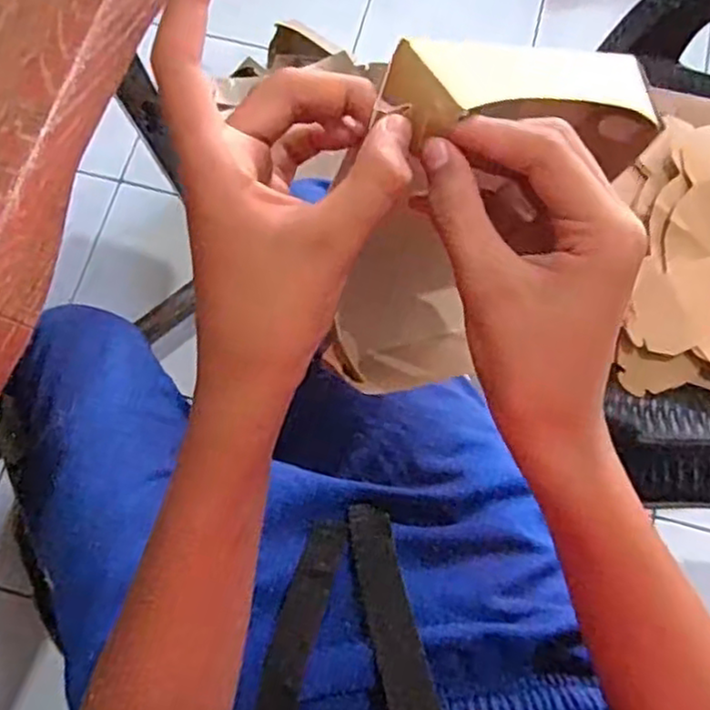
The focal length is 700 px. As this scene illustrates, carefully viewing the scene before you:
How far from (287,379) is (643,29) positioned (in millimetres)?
729

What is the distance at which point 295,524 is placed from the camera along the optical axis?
435mm

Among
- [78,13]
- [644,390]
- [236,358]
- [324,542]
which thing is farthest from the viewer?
[644,390]

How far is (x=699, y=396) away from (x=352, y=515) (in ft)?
1.55

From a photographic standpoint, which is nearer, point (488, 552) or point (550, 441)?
point (550, 441)

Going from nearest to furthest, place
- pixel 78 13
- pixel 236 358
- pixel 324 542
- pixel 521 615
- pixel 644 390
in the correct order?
1. pixel 236 358
2. pixel 78 13
3. pixel 521 615
4. pixel 324 542
5. pixel 644 390

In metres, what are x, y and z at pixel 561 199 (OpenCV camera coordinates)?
(0.073, -0.055, 0.237)

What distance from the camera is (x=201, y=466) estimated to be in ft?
0.95

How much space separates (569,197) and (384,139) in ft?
0.22

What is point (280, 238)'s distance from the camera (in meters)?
0.24

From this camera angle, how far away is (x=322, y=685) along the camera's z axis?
0.37m

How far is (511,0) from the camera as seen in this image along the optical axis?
1.21m

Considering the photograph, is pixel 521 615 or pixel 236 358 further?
pixel 521 615

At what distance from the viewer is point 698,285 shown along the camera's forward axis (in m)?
0.71

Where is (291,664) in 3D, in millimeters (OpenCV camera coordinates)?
(-32, 159, 385)

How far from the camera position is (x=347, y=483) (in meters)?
0.44

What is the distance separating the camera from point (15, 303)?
30.0 centimetres

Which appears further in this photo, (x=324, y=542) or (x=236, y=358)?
(x=324, y=542)

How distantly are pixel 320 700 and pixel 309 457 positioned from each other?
13.7 centimetres

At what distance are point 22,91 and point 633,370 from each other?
0.60 meters

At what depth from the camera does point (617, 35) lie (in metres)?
0.80

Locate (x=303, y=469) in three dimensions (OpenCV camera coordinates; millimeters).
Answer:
(-31, 69, 445)

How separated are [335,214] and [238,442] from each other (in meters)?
0.10
